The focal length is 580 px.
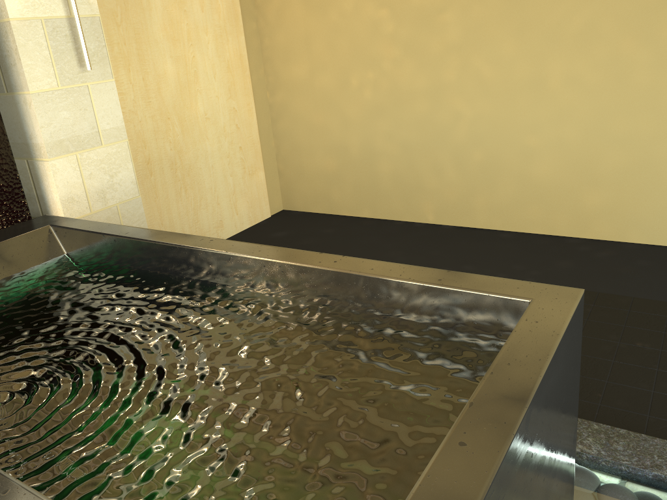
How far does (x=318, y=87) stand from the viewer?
4.21 m

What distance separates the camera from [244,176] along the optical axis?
4344 mm

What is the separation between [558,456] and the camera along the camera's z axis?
1.25 meters

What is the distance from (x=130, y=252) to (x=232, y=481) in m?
1.23

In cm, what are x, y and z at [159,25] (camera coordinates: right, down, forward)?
(-107, -132, 355)

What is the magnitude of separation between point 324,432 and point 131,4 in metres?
3.08

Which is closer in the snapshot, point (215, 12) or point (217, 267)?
point (217, 267)

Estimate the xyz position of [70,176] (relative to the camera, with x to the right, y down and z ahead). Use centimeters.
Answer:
(-128, -31, 280)

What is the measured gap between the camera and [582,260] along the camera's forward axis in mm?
3261

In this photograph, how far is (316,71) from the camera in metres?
4.17

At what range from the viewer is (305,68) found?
4.21 meters

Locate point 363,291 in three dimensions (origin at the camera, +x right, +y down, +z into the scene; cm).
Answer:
(8, 13, 154)

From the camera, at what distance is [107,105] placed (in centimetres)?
293

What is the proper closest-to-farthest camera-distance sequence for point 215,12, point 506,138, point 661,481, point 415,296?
point 415,296, point 661,481, point 506,138, point 215,12

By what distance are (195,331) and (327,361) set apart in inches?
16.5

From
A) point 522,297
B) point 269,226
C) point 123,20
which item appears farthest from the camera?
point 269,226

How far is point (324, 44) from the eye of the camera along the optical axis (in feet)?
13.3

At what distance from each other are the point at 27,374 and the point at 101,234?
2.52 ft

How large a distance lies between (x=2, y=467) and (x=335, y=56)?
3466 mm

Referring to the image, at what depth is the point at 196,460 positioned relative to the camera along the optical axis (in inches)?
42.4

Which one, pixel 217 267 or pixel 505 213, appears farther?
pixel 505 213

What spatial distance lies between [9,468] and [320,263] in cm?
86

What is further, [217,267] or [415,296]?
[217,267]
